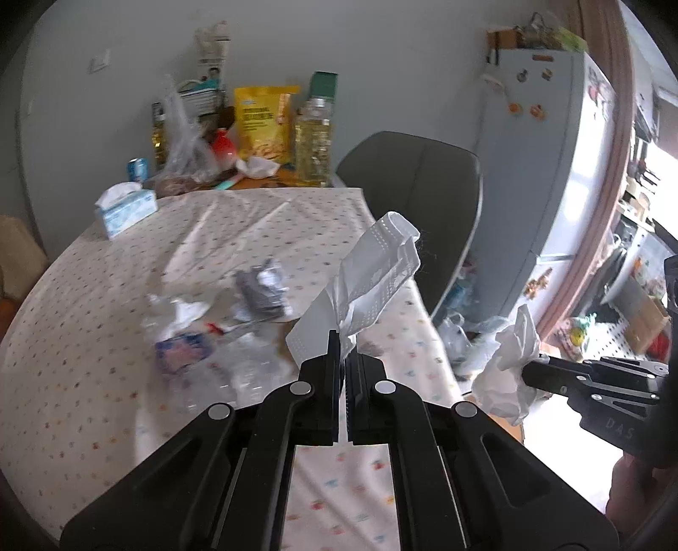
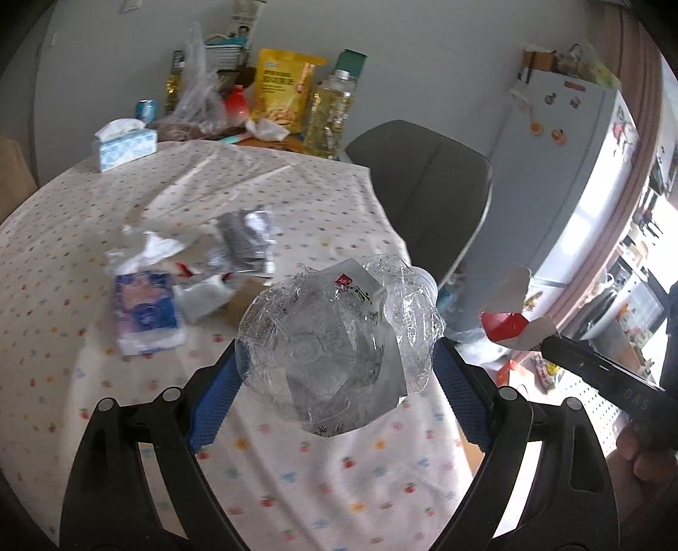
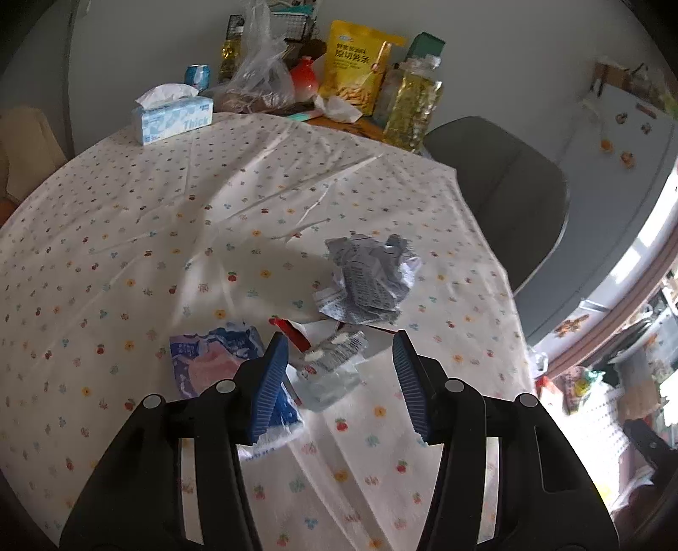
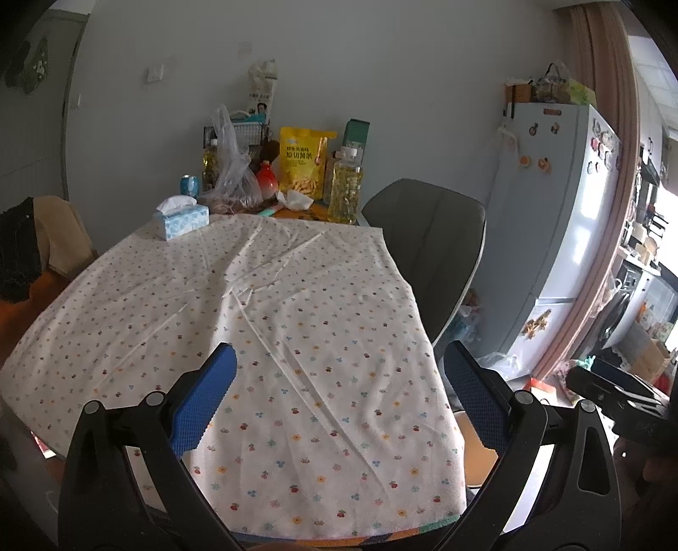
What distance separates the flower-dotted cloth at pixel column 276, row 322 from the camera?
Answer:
36.1 centimeters
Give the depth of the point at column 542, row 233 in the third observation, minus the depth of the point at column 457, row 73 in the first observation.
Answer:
-33.2 centimeters
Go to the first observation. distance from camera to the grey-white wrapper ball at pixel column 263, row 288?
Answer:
23.6 centimeters
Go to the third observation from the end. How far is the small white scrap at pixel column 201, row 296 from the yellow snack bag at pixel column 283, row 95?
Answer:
72.8 centimeters
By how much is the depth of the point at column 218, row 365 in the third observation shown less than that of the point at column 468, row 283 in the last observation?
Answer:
61.8 centimeters
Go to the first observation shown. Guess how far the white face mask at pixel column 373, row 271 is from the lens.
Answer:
12.2 centimeters
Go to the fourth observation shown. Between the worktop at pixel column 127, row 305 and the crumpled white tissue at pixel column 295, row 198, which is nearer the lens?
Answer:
the worktop
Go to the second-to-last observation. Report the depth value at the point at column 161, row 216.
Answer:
20.3 centimeters
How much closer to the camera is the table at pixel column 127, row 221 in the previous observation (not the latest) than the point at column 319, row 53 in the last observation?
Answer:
65.3 centimeters
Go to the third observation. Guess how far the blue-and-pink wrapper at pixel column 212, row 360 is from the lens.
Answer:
11.8 centimeters
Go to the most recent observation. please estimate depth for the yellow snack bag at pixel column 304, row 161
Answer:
89.2 centimeters
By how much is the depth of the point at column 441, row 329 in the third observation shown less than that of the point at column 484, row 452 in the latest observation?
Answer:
33.3 centimeters
